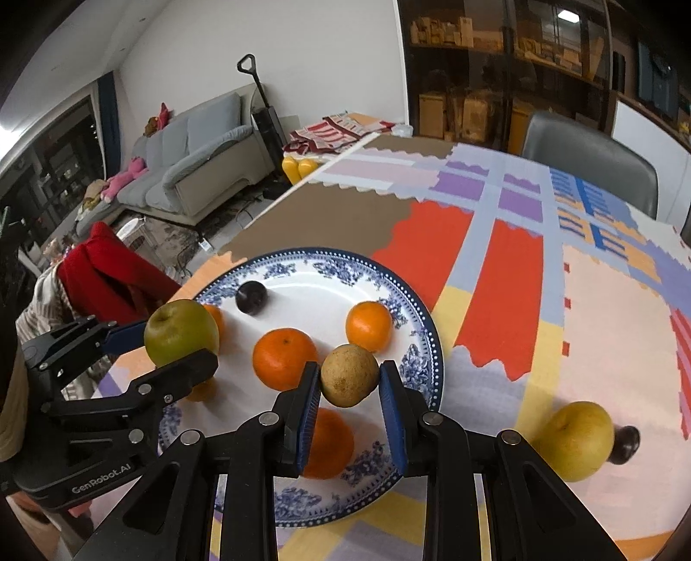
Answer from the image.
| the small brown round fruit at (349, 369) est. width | 0.9 in |
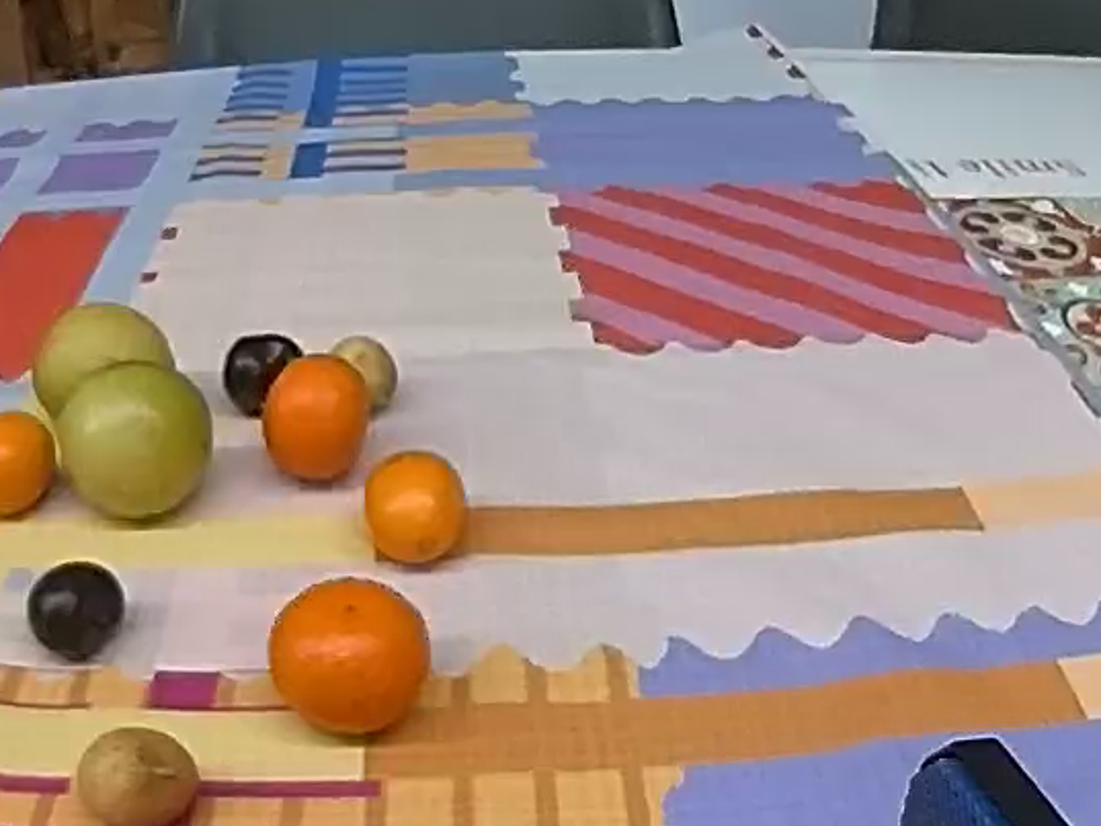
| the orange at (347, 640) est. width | 1.6 in |
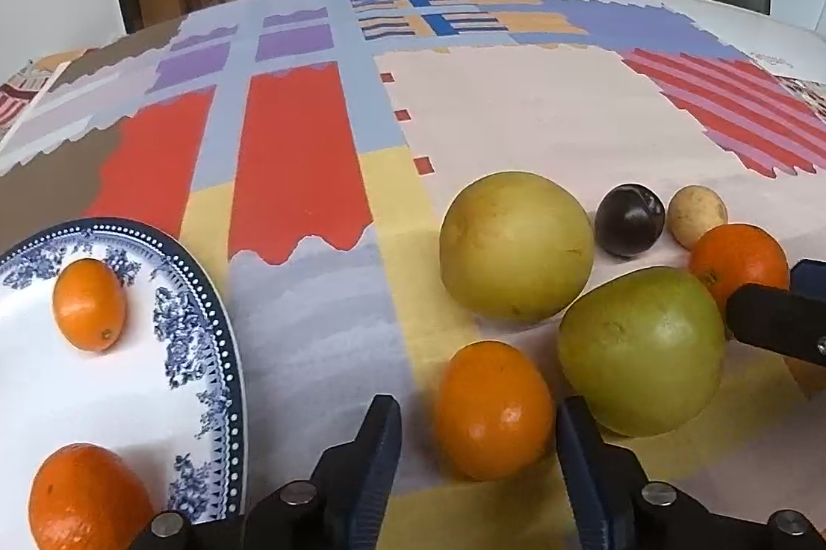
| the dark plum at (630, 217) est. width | 1.0 in |
